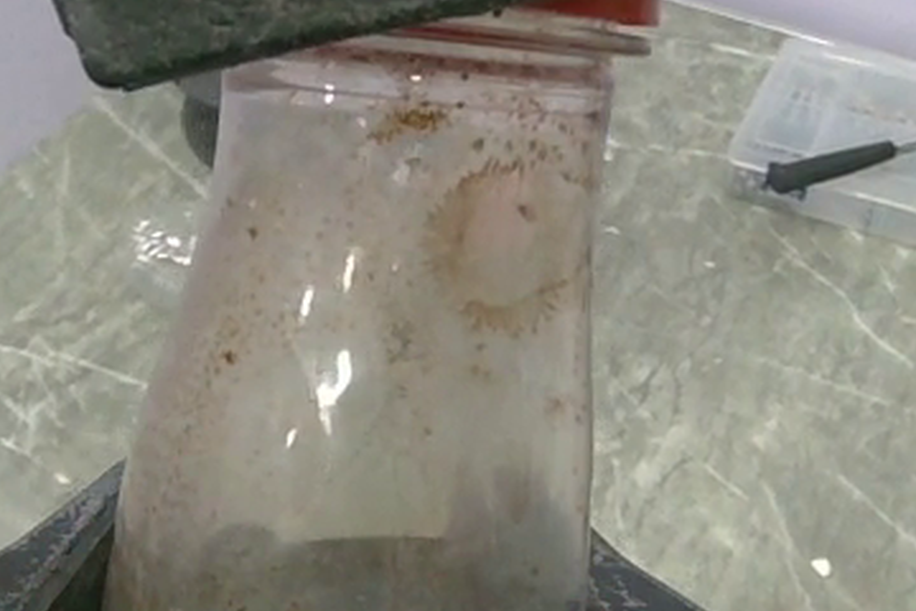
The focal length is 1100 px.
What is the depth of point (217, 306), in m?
0.096
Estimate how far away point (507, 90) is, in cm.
8.8
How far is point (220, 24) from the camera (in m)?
0.071
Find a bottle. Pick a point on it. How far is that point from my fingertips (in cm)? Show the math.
Where the fingertips would meet: at (338, 490), depth ≈ 14.9 cm
Bottle: at (344, 596), depth ≈ 9.4 cm
Ahead = object depth - fingertip depth = 9.4 - 14.9 = -5.5 cm
Right of the fingertips ≈ 0.3 cm
Down from the fingertips ≈ 0.3 cm
Distance = sqrt(ahead^2 + right^2 + down^2) = sqrt((-5.5)^2 + 0.3^2 + 0.3^2) = 5.5 cm
